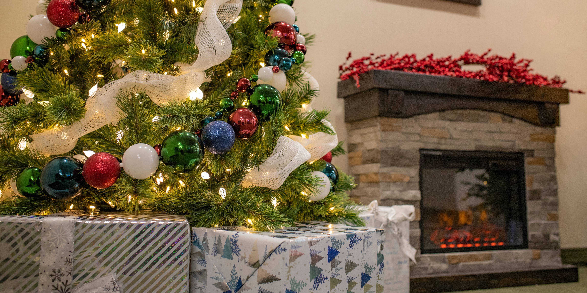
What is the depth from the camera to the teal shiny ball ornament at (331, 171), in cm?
87.3
